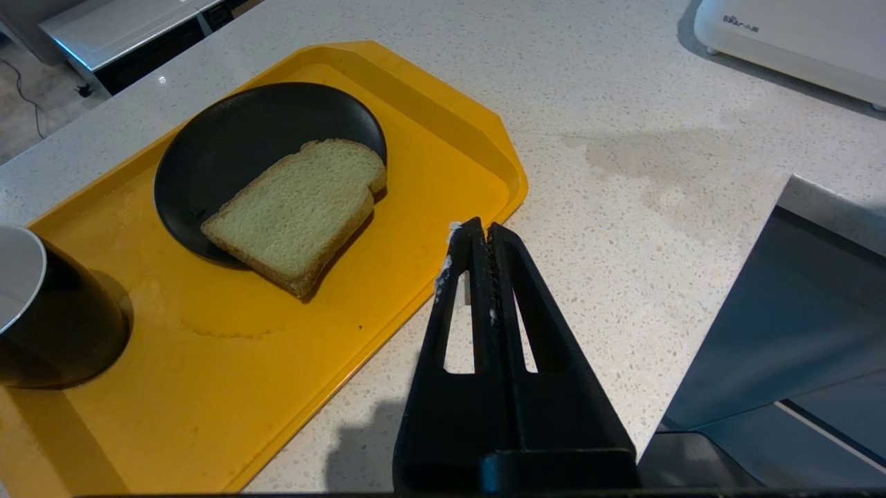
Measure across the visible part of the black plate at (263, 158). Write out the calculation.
True span ≈ 19.9 cm
Endpoints: (166, 227), (352, 96)
Apparent span = sqrt((352 - 166)^2 + (227 - 96)^2) = 228 px
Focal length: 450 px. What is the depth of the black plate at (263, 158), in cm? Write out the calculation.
Depth = focal length * true span / apparent span = 450 * 19.9 / 228 = 39.3 cm
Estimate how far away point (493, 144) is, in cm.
39.7
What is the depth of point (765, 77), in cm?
46.9
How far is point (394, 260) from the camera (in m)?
0.367
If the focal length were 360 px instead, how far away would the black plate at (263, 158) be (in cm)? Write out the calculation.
Depth = focal length * true span / apparent span = 360 * 19.9 / 228 = 31.4 cm
